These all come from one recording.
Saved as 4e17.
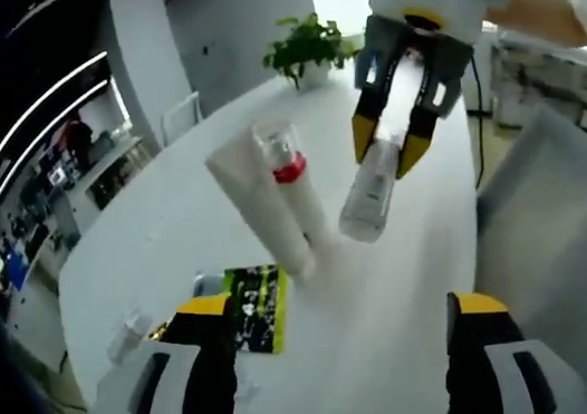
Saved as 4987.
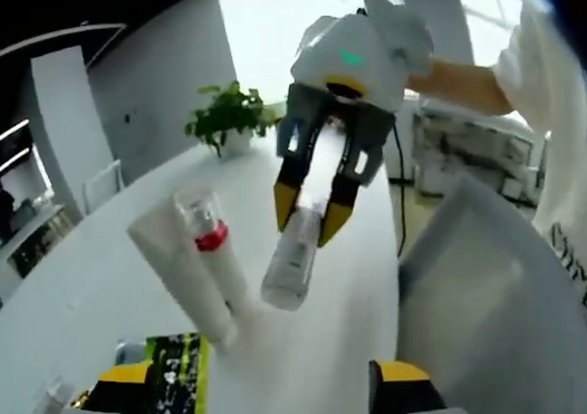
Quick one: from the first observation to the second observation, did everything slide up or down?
down
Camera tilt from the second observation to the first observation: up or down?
down
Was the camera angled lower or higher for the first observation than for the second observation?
lower
